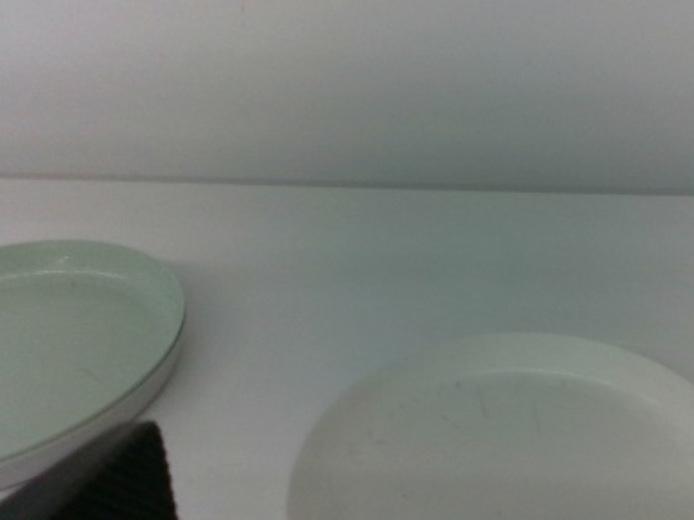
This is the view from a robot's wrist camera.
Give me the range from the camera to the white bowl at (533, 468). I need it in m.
0.350
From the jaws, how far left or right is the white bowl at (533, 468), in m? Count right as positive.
0.021
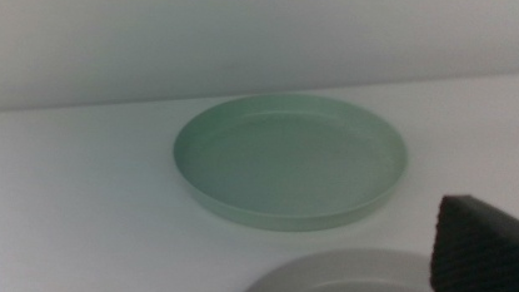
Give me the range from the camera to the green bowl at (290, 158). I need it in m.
0.486
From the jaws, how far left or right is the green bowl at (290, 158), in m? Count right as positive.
0.085
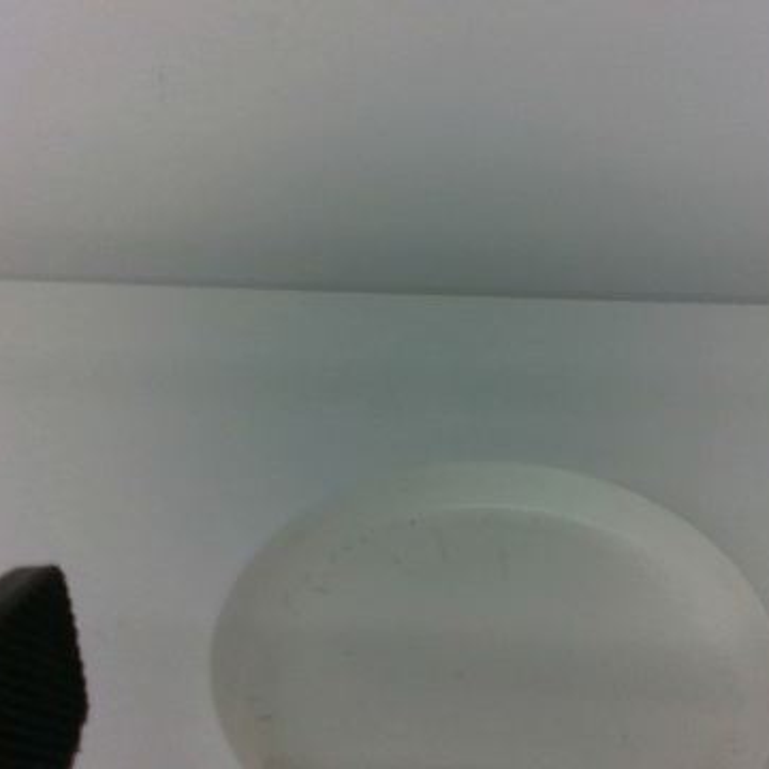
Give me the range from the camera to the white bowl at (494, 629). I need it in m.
0.345
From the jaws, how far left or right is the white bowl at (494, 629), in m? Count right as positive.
0.017
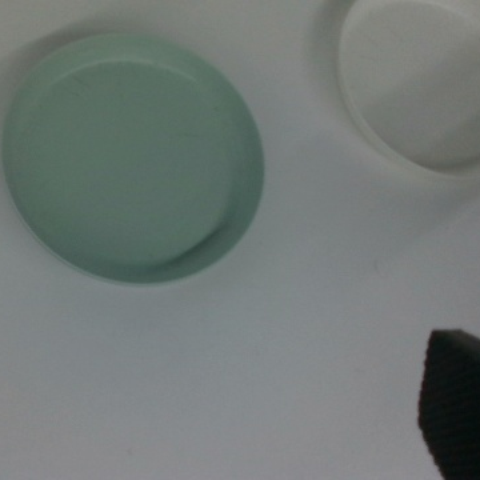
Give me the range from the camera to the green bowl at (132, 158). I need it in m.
0.444
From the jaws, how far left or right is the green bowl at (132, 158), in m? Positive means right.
-0.021
